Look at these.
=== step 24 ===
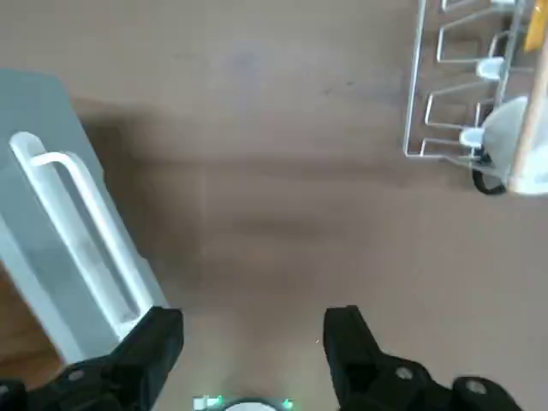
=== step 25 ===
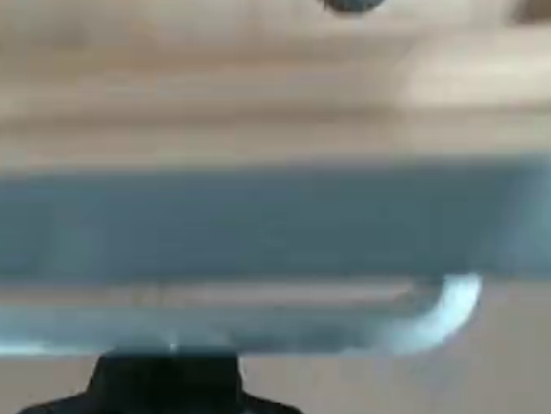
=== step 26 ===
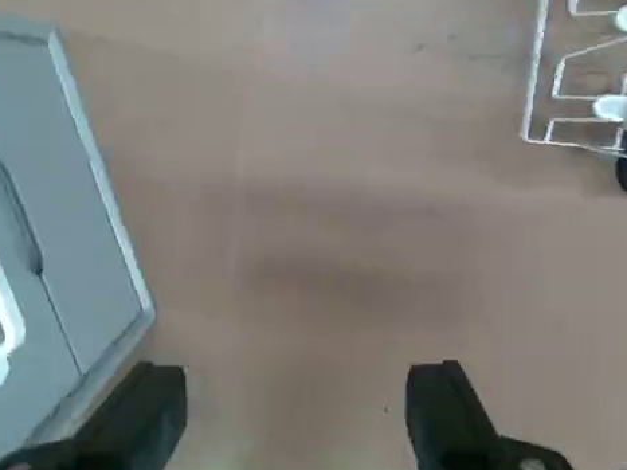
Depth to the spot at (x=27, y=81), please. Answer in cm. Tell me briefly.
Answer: Looks like 50 cm.
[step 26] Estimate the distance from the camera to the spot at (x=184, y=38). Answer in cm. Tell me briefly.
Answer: 56 cm, roughly.
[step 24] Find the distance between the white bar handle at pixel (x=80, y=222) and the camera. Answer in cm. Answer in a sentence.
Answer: It's roughly 28 cm from the lens.
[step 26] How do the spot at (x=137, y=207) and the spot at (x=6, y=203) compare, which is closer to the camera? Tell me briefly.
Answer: Should be the spot at (x=6, y=203).
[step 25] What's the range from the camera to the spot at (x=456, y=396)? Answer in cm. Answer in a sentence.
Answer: It's about 42 cm away.
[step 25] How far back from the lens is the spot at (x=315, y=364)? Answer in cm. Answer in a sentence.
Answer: The spot at (x=315, y=364) sits about 42 cm away.
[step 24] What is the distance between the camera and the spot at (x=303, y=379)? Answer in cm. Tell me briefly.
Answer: 65 cm from the camera.
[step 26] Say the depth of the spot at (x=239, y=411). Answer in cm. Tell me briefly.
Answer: Looks like 68 cm.
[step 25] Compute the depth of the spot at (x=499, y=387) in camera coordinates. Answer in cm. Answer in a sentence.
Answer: Its depth is about 42 cm.
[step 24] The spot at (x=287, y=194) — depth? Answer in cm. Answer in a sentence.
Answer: It's about 53 cm away.
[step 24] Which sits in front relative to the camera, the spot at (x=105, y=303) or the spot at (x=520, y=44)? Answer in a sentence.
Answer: The spot at (x=105, y=303) is nearer the lens.
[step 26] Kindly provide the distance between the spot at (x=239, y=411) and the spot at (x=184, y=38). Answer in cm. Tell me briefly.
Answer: Approximately 46 cm.
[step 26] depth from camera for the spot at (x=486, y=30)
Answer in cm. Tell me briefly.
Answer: Looks like 54 cm.
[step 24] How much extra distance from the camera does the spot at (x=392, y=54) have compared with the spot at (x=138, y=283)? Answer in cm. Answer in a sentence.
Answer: The spot at (x=392, y=54) is farther by 18 cm.
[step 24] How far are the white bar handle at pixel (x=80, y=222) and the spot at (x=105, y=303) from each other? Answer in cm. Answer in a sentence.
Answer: It's about 7 cm.
